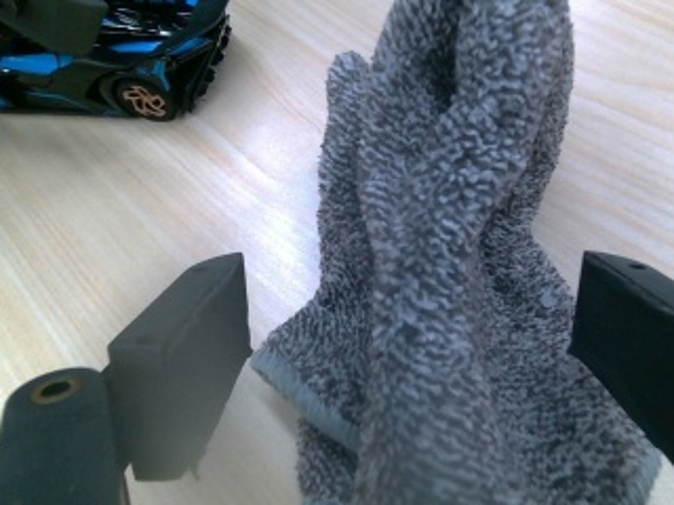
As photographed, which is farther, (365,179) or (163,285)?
(163,285)

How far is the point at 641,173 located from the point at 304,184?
12.3cm

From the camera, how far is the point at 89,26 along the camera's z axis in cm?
15.8

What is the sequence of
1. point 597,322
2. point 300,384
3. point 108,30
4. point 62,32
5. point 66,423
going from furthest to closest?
1. point 108,30
2. point 62,32
3. point 300,384
4. point 597,322
5. point 66,423

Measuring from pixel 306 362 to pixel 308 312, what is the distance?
0.021 meters

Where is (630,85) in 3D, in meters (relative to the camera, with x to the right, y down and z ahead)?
(0.119, -0.068, 0.177)

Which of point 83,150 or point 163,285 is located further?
point 83,150

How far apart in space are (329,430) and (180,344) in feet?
0.162

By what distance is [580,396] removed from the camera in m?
0.082

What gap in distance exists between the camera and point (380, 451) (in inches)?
2.75

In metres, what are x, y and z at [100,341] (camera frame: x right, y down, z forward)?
(-0.075, 0.029, 0.152)

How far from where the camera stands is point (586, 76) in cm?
18.2

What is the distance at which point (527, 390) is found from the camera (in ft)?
0.284

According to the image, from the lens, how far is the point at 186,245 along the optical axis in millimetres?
166

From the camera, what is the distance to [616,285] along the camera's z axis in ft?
0.253

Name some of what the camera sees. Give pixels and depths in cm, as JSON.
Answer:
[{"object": "grey cloth", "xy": [451, 274], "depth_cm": 7.6}]

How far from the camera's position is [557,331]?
0.097m

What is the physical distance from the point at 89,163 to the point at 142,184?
2.7 cm
